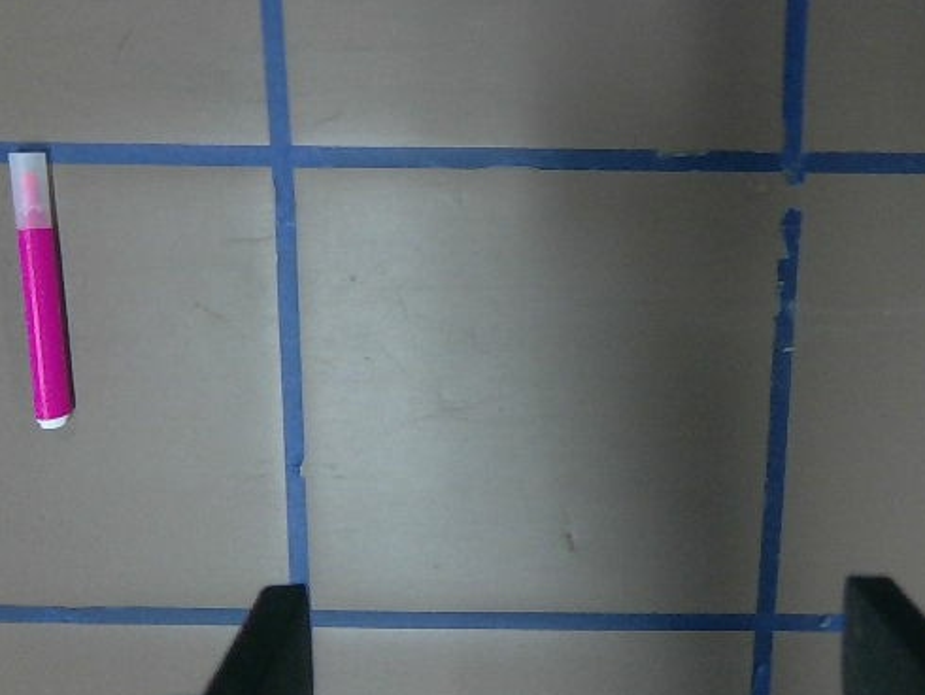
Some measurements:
Looking down the gripper's axis, the fingertips are behind the pen at (31, 172) by 0.259 metres.
The off-center distance of the pen at (31, 172) from the gripper centerline is 0.236 metres to the left.
In the gripper's own frame, the pen at (31, 172)'s up/down displacement from the approach line is 0.081 metres up.
